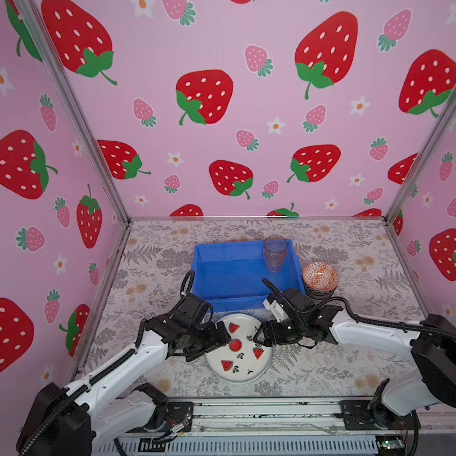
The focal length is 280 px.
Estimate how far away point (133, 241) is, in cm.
116.8
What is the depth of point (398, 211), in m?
1.22
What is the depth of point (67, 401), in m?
0.41
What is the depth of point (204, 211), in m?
1.26
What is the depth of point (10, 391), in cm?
42.2
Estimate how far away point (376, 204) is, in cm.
122.4
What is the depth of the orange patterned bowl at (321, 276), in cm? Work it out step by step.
Actual span ≈ 11.9 cm
Opposite edges: (303, 276), (339, 276)
Span in the image = 339 - 303 = 36 px
Depth = focal length × actual span / span in the image = 280 × 11.9 / 36 = 92.6 cm
